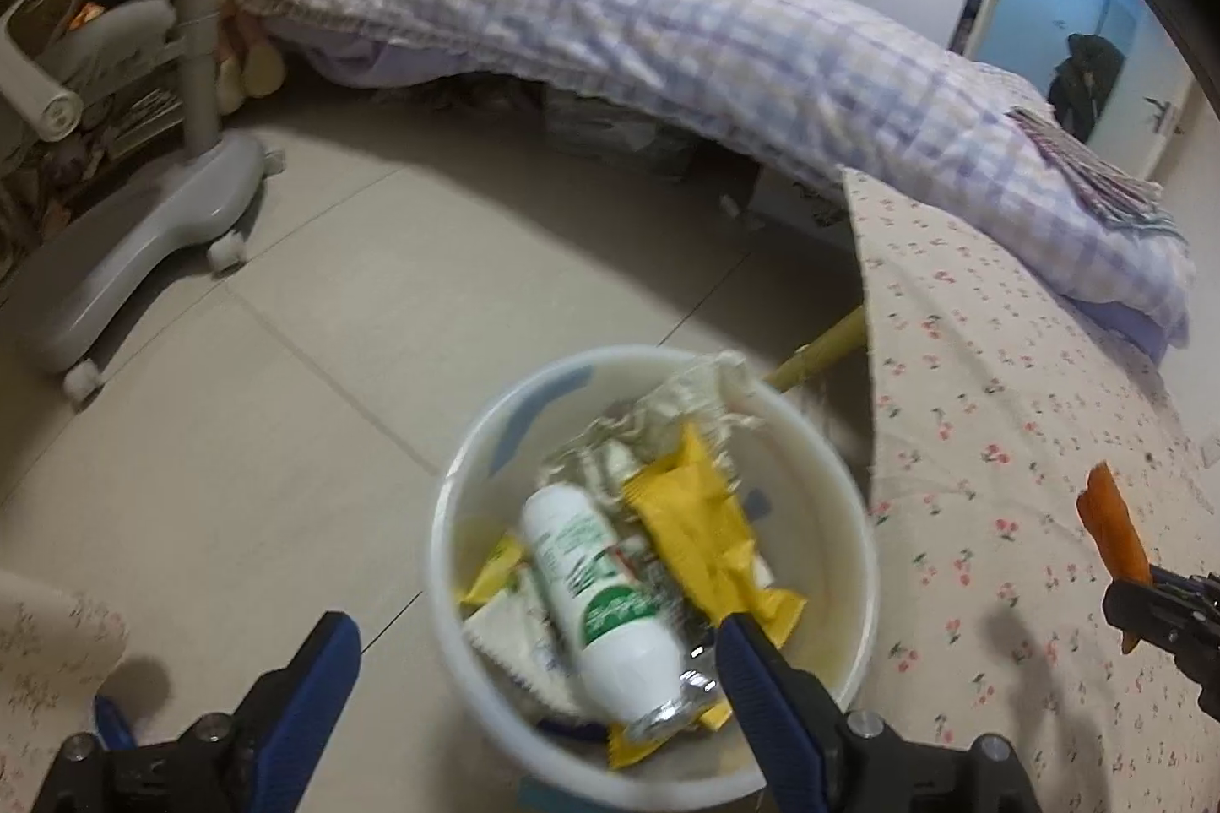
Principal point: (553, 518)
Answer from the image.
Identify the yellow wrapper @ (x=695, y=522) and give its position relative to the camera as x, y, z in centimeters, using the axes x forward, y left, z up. (19.1, -6.0, -1.4)
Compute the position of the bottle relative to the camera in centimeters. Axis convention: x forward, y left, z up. (17.4, -3.1, -5.9)
